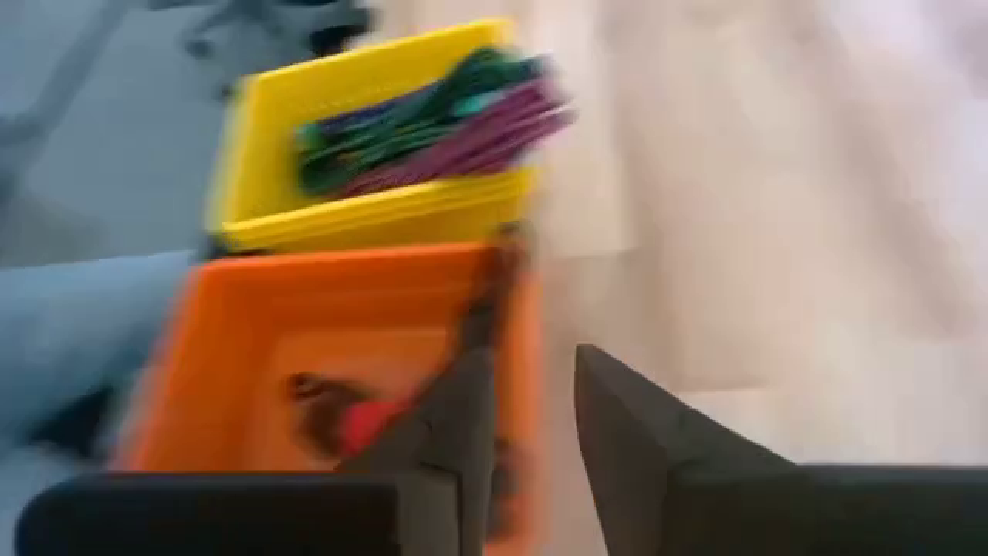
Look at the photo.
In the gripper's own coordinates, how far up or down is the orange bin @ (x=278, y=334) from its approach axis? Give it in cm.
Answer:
6.0 centimetres down
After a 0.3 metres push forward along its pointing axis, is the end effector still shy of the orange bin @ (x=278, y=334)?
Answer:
nope
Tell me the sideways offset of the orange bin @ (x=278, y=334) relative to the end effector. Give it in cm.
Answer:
12.0 centimetres to the left
